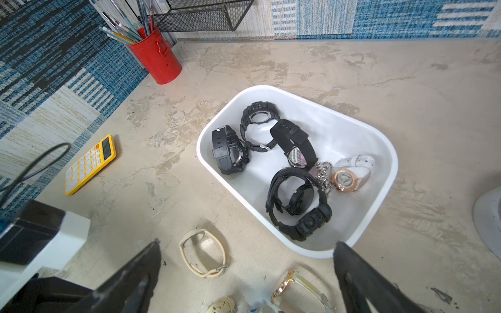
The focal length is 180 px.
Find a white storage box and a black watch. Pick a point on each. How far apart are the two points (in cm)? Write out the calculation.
White storage box: pixel (341, 137), depth: about 25.2 cm
Black watch: pixel (223, 138), depth: about 26.4 cm
Offset across the image: about 17.1 cm
Depth offset = 26.4 - 25.2 = 1.2 cm
Distance = sqrt(offset across the image^2 + depth offset^2) = sqrt(17.1^2 + 1.2^2) = 17.1 cm
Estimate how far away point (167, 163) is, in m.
0.372
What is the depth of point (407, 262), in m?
0.196
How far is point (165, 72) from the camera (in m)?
0.515
